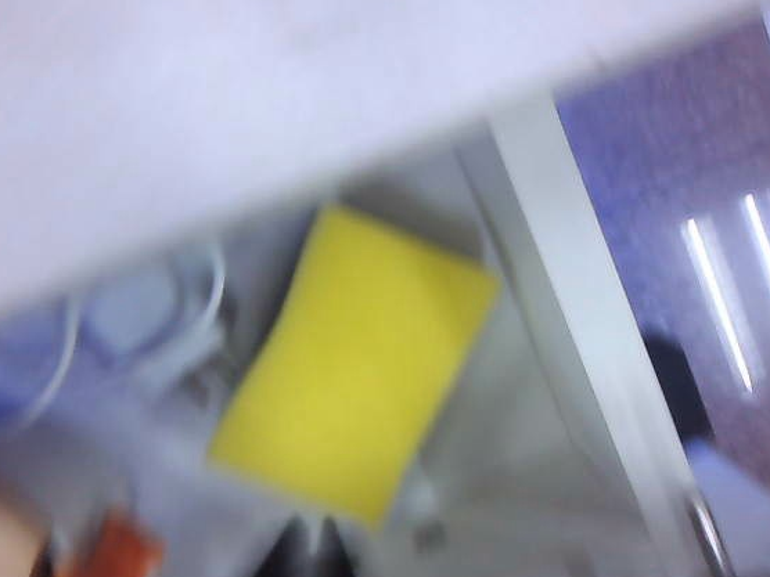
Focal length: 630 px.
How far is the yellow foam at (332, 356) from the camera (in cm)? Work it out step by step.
Actual size ≈ 6.3 cm
Edge pixels: (274, 329), (439, 406)
Size in pixels = √((439 − 274)² + (406 − 329)²) = 182 px
Distance from the camera = focal length × actual size / size in pixels = 630 × 6.3 / 182 = 21.8 cm
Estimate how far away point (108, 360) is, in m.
0.22
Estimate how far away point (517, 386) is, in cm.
25.0
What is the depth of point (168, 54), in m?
0.07
